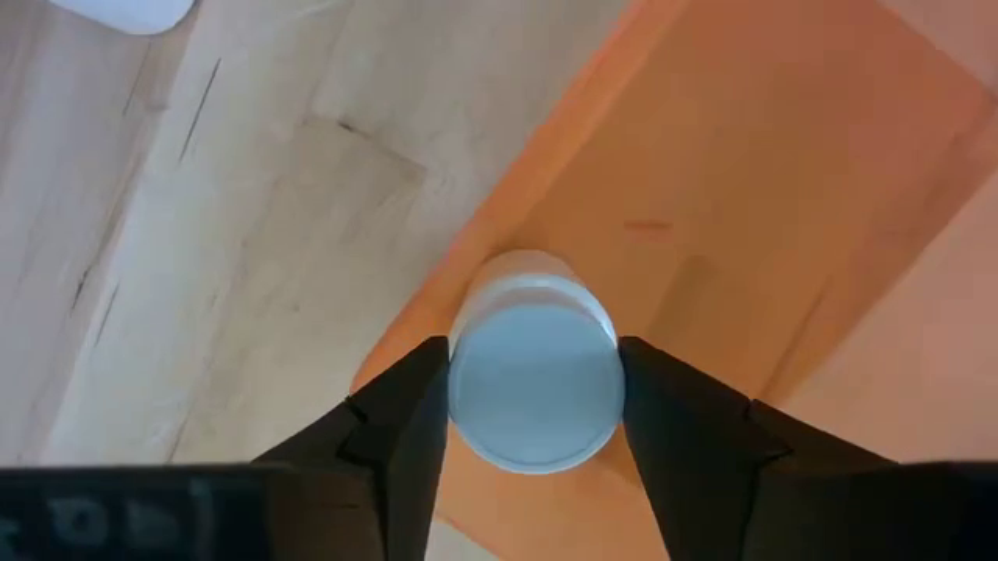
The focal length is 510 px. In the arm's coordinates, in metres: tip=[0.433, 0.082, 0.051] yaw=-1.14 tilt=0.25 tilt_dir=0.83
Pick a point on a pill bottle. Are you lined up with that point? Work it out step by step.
Pill bottle: pixel (535, 382)
Going straight down, the gripper lands at: (545, 366)
Gap right in the image ≈ -0.002 m
Gap up in the image ≈ -0.001 m
Image right, in the arm's axes = (cos(yaw), sin(yaw)) = (cos(-1.14), sin(-1.14)) = (0.418, -0.909)
Image up, in the arm's axes = (-sin(yaw), cos(yaw)) = (0.909, 0.418)
Move = gap right · image right + gap up · image up = -0.002 · (0.418, -0.909) + (-0.001) · (0.909, 0.418) = (-0.002, 0.001) m
Target = tip + move = (0.433, 0.082) + (-0.002, 0.001) = (0.431, 0.083) m
Distance to move = √((-0.002)² + 0.001²) = 0.002 m
Lined up (within 0.02 m)? 0.002 < 0.02, so yes
